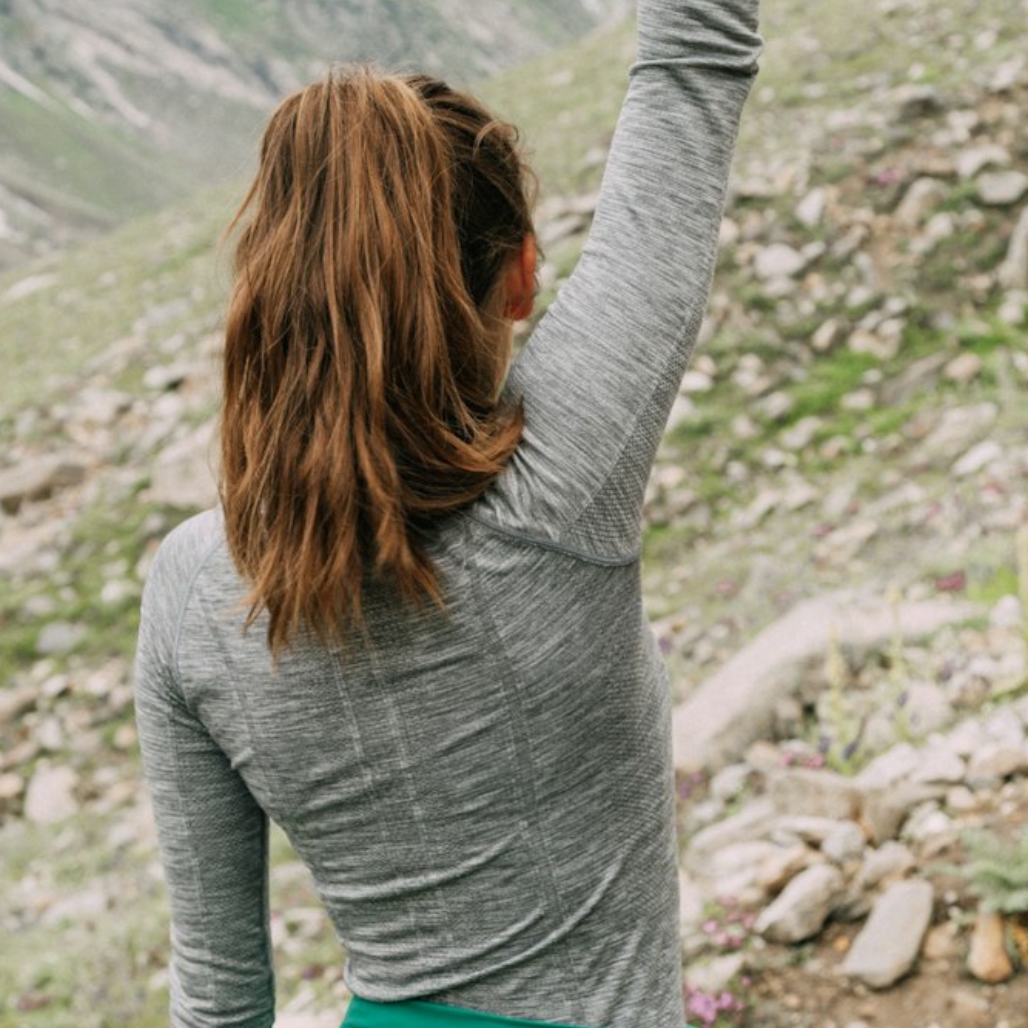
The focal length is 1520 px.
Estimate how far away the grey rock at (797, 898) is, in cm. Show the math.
Endpoints: (839, 868), (772, 942)
Actual span ≈ 36.2 cm
Span in the image = √((839 − 772)² + (942 − 868)²) = 100 px
Distance = focal length × actual span ÷ span in the image = 1520 × 36.2 ÷ 100 = 550.2 cm
